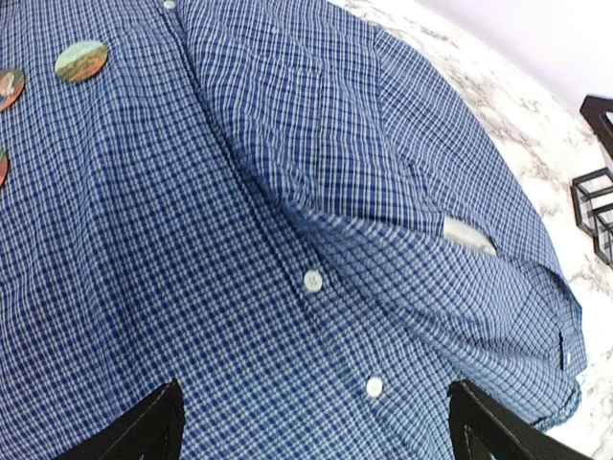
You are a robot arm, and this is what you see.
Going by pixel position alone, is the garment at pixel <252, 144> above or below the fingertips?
above
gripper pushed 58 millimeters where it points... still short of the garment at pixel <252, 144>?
yes
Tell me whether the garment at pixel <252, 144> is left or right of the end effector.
left
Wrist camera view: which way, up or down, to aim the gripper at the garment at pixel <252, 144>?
up
